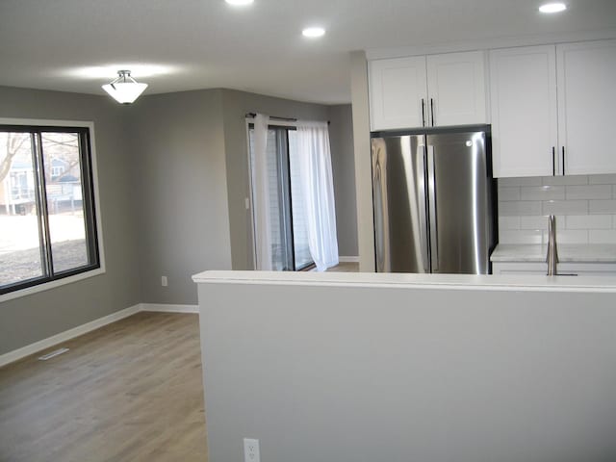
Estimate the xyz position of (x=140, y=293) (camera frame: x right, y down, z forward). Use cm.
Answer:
(-187, 69, 715)

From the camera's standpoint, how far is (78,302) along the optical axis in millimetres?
6246

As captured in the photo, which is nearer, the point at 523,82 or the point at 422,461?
the point at 422,461

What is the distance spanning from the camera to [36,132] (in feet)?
19.1

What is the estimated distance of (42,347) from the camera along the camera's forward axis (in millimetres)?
5797

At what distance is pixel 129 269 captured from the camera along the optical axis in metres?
6.98

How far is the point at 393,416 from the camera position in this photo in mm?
2688

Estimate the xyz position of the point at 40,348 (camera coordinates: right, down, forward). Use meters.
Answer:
(-2.40, 1.06, 5.77)

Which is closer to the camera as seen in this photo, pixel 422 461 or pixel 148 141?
pixel 422 461

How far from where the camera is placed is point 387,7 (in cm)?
334

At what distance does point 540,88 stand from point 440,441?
9.01 ft

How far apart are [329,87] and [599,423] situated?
202 inches

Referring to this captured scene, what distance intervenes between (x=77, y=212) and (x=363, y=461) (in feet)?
15.0

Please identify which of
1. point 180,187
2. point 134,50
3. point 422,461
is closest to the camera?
point 422,461

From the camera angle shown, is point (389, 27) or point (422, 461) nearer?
point (422, 461)

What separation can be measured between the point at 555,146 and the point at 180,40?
102 inches

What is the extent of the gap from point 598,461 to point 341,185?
23.8ft

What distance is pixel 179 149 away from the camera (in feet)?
22.1

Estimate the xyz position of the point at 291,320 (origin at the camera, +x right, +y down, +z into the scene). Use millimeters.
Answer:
(-74, 391, 2814)

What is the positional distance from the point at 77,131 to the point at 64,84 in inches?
30.2

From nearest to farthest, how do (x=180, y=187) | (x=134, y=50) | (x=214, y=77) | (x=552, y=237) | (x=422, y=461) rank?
(x=422, y=461), (x=552, y=237), (x=134, y=50), (x=214, y=77), (x=180, y=187)

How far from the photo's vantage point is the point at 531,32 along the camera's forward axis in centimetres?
420

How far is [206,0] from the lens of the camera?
3.02m
